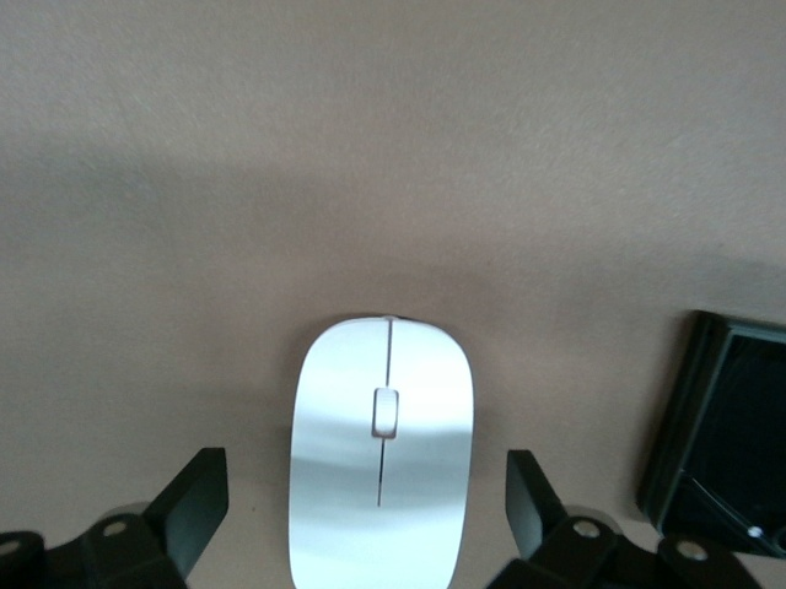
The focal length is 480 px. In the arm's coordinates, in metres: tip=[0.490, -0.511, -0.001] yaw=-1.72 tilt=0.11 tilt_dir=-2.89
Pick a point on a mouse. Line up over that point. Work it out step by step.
Mouse: at (382, 453)
Going straight down, the gripper lands at: (366, 479)
Gap right in the picture ≈ 0.006 m
Gap up in the picture ≈ 0.021 m
Picture right, in the arm's axes = (cos(yaw), sin(yaw)) = (cos(-1.72), sin(-1.72)) = (-0.149, -0.989)
Picture up, in the arm's axes = (-sin(yaw), cos(yaw)) = (0.989, -0.149)
Move = gap right × picture right + gap up × picture up = 0.006 × (-0.149, -0.989) + 0.021 × (0.989, -0.149) = (0.020, -0.009) m
Goal = tip + move = (0.490, -0.511) + (0.020, -0.009) = (0.510, -0.520) m
Length of the move = √(0.020² + (-0.009)²) = 0.022 m
Lined up before moving (within 0.02 m)? 0.022 ≥ 0.02, so no
